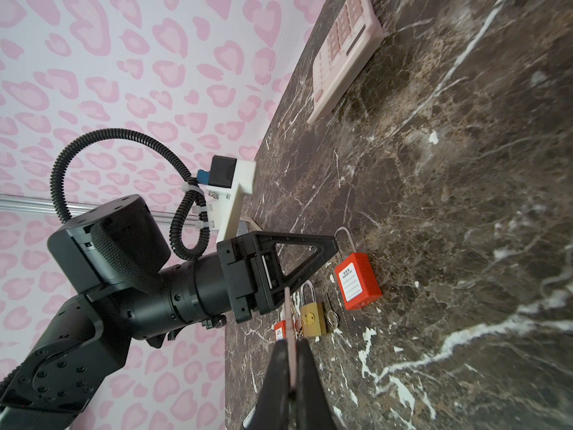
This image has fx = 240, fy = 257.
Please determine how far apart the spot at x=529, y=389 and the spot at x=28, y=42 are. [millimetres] 797 millimetres
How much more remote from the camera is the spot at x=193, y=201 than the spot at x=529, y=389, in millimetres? 99 millimetres
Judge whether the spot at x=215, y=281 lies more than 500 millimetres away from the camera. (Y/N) N
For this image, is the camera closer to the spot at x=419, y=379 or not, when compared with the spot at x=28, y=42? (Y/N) Y
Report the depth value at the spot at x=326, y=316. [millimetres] 318 millimetres
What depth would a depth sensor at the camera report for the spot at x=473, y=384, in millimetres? 163 millimetres
